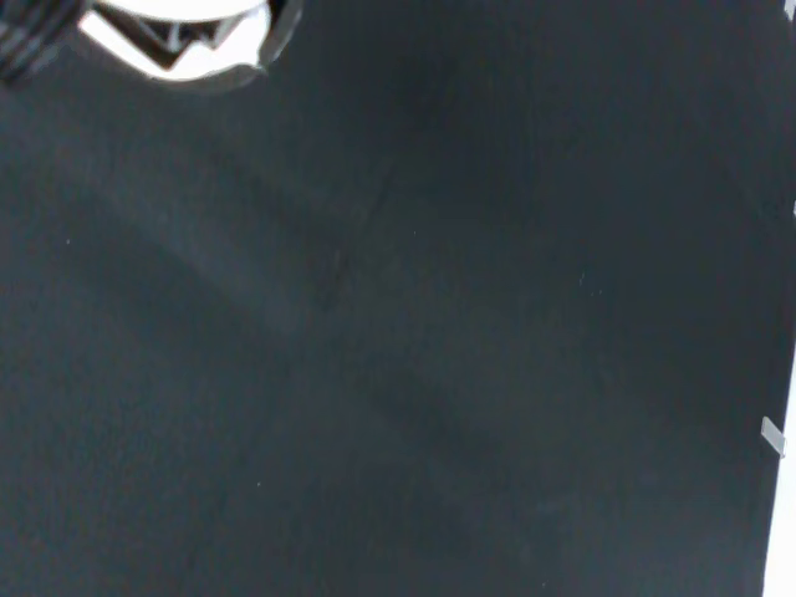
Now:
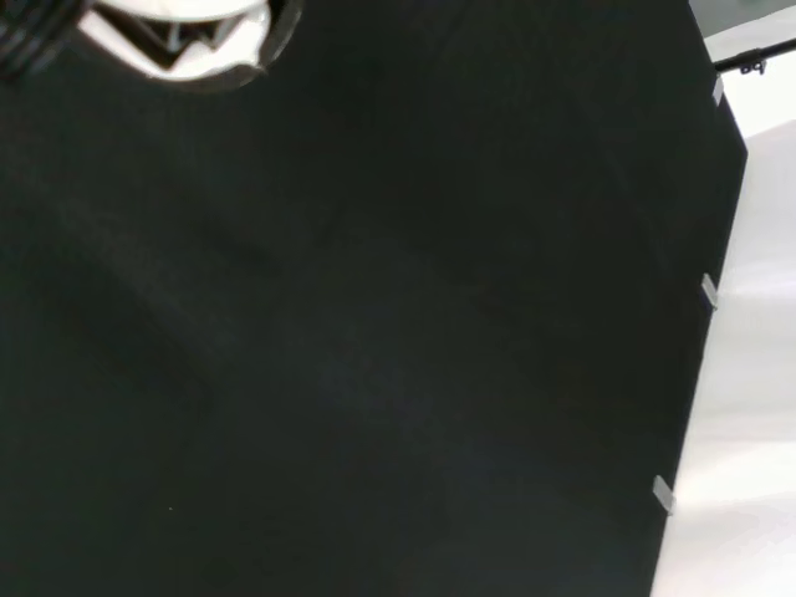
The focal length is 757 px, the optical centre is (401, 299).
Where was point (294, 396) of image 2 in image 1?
[369, 363]
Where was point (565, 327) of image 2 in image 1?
[647, 270]
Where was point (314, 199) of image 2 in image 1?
[367, 162]
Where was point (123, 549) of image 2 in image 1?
[217, 527]
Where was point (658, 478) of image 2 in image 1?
[766, 419]
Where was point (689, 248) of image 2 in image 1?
[776, 174]
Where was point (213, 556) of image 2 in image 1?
[306, 528]
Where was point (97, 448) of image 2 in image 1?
[180, 429]
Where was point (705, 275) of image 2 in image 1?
[795, 202]
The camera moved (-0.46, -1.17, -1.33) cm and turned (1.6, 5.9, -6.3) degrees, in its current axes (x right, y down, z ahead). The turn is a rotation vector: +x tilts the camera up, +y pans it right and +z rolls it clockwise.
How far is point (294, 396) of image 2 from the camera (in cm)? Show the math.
In image 1: (369, 363)
Lens distortion: small
Corrected for the turn = (369, 363) rotated by (-1.6, -5.9, 6.3) degrees = (282, 377)
Parallax in y = 377 - 396 = -19 px
Pixels from centre = 377 - 299 = 78 px
Depth = (focal length * move down - pixels from centre * move ahead) / parallax = (757 * (-1.17) - 78 * (-1.33)) / (-19) = (-885.69 - (-103.74)) / (-19) = -781.95 / (-19) = 41.2 cm
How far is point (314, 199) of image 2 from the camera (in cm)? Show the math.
In image 1: (367, 162)
Lens distortion: small
Corrected for the turn = (367, 162) rotated by (-1.6, -5.9, 6.3) degrees = (303, 175)
Parallax in y = 175 - 199 = -24 px
Pixels from centre = 175 - 299 = -124 px
Depth = (focal length * move down - pixels from centre * move ahead) / parallax = (757 * (-1.17) - (-124) * (-1.33)) / (-24) = (-885.69 - 164.92) / (-24) = -1050.61 / (-24) = 43.8 cm
